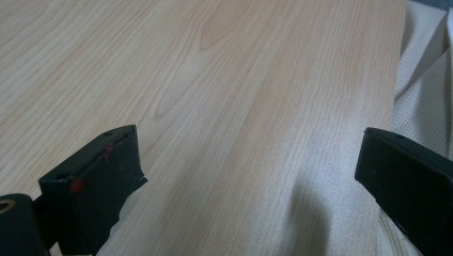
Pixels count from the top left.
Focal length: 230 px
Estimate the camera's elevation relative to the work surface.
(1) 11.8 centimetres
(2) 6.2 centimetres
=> (1)
